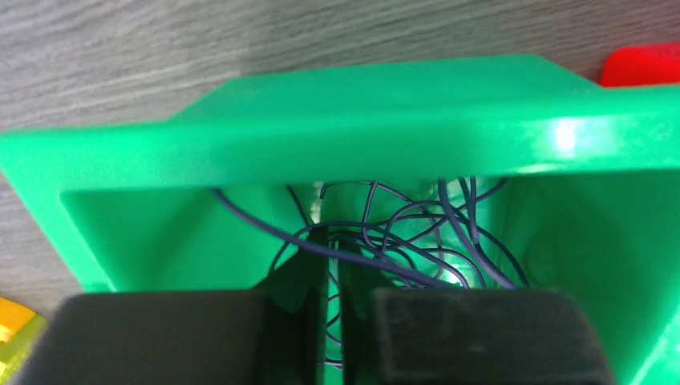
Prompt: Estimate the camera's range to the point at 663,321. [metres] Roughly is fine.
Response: About 0.06 m.

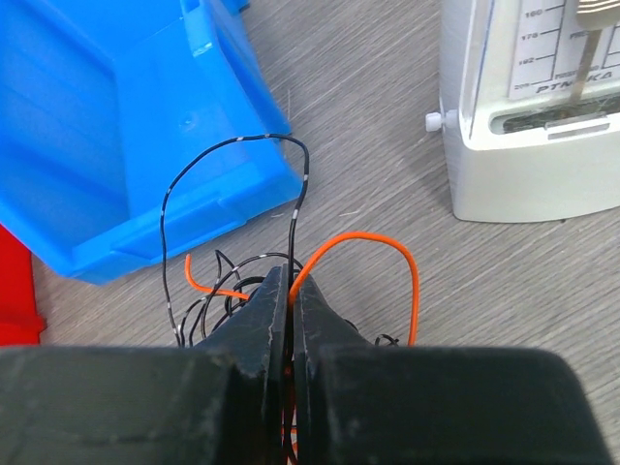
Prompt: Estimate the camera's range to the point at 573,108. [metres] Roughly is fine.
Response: About 0.16 m.

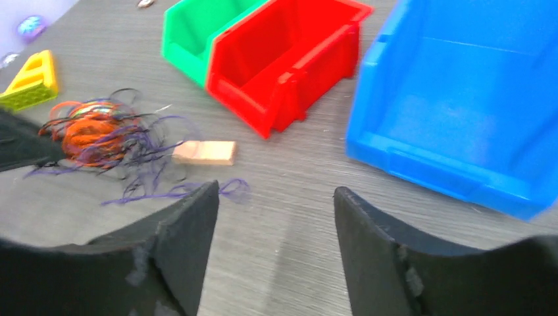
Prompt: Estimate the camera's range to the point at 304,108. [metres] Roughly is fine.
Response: About 0.33 m.

